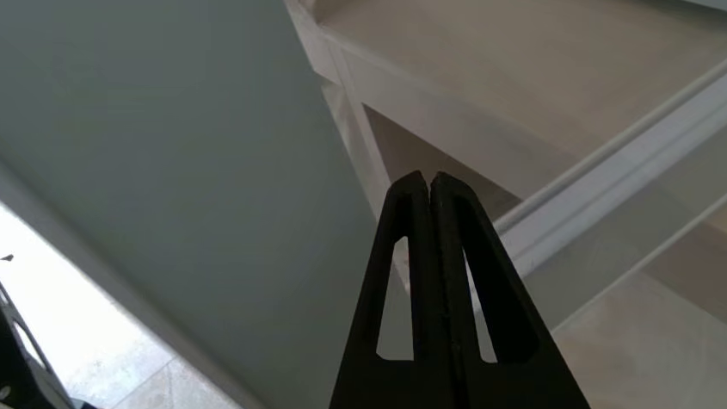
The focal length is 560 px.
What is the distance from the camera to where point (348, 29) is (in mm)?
566

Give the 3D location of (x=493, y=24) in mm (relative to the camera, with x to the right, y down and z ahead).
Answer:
(114, -159, 490)

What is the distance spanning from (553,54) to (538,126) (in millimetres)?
82

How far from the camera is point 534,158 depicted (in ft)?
1.307

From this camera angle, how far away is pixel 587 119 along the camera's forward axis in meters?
0.382

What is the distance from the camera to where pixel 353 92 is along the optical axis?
600mm

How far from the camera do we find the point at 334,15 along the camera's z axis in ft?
1.849

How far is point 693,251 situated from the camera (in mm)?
324

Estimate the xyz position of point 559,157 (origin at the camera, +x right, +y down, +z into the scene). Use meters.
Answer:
(0.134, -0.033, 0.376)

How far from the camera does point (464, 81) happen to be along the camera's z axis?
45.2 centimetres

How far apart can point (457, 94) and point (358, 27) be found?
0.172 meters

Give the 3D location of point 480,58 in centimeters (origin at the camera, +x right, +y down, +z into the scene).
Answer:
(9.7, -12.2, 46.4)

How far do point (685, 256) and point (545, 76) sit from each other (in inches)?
6.69

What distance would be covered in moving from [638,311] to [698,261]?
30.0 cm

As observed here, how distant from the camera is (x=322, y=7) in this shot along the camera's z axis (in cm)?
55.4

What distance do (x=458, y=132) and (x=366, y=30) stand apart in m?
0.162

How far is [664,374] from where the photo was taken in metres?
0.592

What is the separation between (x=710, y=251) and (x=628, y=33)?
194 millimetres
